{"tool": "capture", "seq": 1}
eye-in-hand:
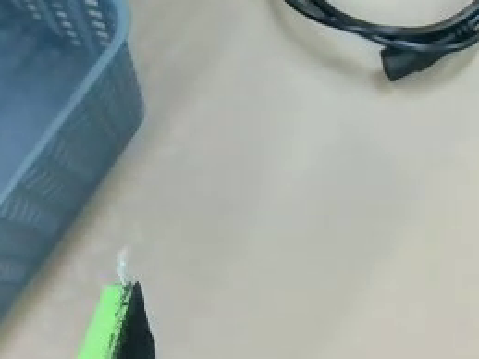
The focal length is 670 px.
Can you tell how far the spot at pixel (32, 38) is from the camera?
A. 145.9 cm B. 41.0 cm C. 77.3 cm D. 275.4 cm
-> B. 41.0 cm
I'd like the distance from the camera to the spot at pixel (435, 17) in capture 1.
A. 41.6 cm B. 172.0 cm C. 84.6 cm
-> A. 41.6 cm
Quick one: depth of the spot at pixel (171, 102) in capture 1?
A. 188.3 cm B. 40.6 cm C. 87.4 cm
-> B. 40.6 cm
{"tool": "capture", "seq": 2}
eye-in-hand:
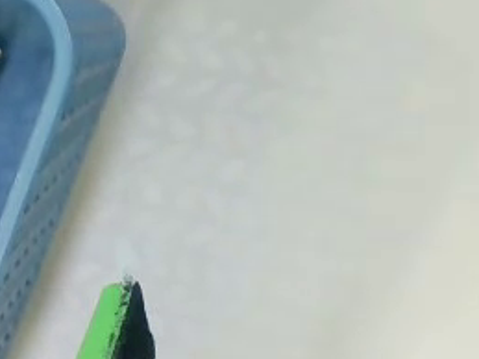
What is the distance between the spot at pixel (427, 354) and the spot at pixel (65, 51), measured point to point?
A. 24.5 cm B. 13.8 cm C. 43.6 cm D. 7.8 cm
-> A. 24.5 cm
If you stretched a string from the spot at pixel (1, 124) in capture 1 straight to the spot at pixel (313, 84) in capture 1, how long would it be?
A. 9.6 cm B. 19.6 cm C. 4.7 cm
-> B. 19.6 cm
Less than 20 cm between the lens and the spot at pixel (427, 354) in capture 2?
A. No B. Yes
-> A. No
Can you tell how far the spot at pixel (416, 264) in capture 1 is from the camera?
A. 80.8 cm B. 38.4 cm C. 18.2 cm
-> B. 38.4 cm
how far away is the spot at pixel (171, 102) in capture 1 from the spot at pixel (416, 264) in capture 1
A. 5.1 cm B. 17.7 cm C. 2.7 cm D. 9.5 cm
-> B. 17.7 cm
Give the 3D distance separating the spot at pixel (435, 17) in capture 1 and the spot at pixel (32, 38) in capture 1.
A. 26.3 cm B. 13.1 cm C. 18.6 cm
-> A. 26.3 cm
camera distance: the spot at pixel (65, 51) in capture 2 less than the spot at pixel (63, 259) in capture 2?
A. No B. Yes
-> B. Yes
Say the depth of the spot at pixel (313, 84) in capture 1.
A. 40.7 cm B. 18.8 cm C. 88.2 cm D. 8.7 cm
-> A. 40.7 cm
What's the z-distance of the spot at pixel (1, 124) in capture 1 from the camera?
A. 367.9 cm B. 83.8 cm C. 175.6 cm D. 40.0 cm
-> D. 40.0 cm
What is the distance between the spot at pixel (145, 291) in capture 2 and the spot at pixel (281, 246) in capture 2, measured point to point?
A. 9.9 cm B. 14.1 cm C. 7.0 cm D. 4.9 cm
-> C. 7.0 cm
